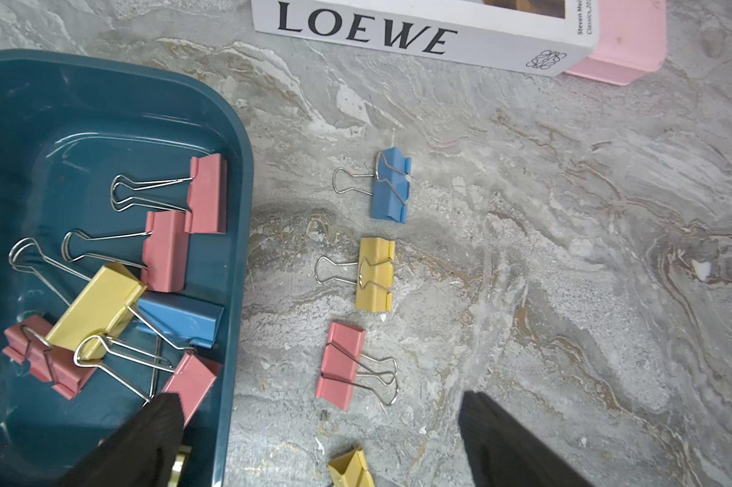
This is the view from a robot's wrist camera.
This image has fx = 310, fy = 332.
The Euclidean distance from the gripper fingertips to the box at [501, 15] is 0.28 metres.
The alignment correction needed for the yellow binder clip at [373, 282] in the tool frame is 0.03 metres to the right and 0.04 metres down.
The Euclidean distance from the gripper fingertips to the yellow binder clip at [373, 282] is 0.13 metres.
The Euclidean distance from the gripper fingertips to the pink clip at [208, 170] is 0.17 metres.
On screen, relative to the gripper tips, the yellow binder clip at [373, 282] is higher.
